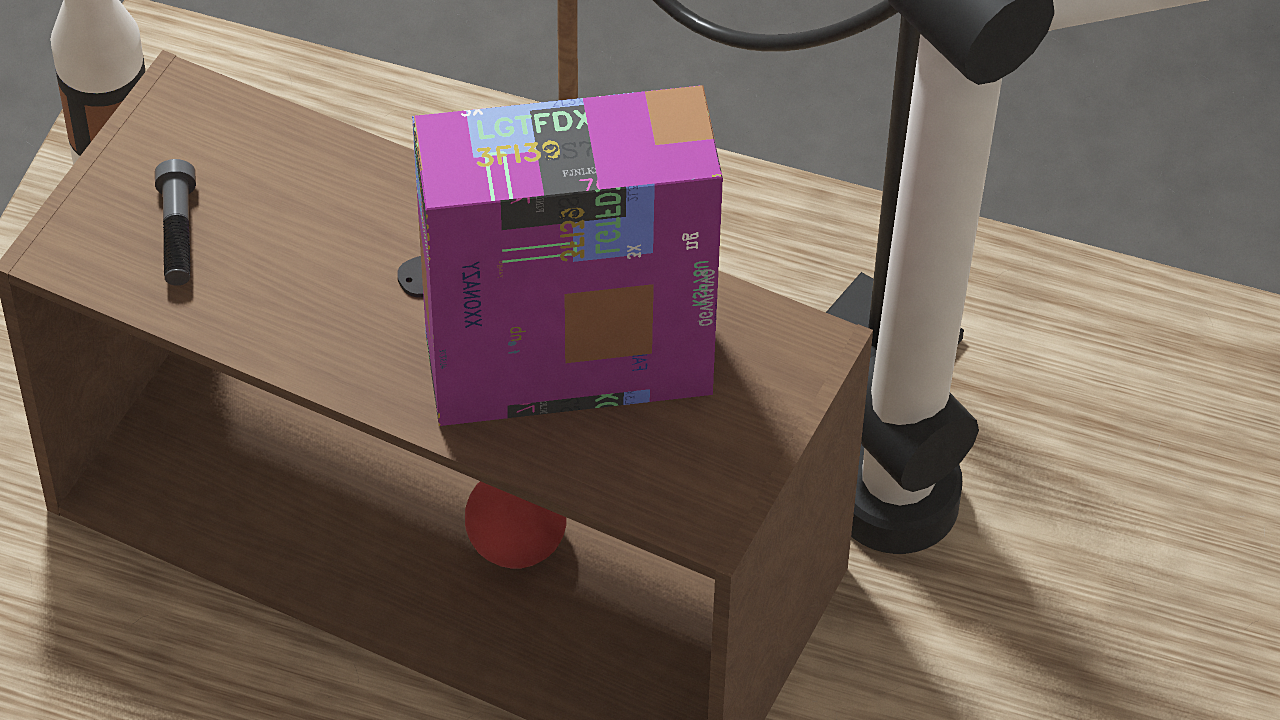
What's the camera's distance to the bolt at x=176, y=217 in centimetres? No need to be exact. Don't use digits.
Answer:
two hundred eleven centimetres
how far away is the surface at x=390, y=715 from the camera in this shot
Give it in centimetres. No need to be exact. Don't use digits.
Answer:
two hundred twenty-two centimetres
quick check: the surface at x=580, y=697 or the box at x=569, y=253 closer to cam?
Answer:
the box at x=569, y=253
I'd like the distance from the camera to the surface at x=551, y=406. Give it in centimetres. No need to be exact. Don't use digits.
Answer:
two hundred four centimetres
